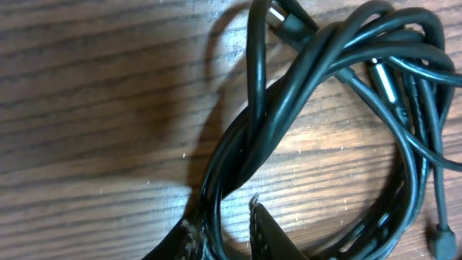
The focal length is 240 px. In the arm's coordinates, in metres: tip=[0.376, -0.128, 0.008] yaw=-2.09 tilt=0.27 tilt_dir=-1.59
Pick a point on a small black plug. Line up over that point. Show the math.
Small black plug: at (442, 238)
Where the gripper would land: (228, 210)
Error right in the picture: about 0.149 m
Error up in the picture: about -0.054 m
Picture right, in the arm's axes = (cos(yaw), sin(yaw)) = (cos(-2.09), sin(-2.09)) = (-0.496, -0.868)
Picture up, in the arm's axes = (-sin(yaw), cos(yaw)) = (0.868, -0.496)
Move = error right * picture right + error up * picture up = 0.149 * (-0.496, -0.868) + (-0.054) * (0.868, -0.496) = (-0.121, -0.103) m
Goal = tip + move = (0.376, -0.128) + (-0.121, -0.103) = (0.255, -0.231) m
Length of the move = sqrt((-0.121)^2 + (-0.103)^2) = 0.159 m
Lined up already (within 0.02 m)? 0.159 >= 0.02, so no
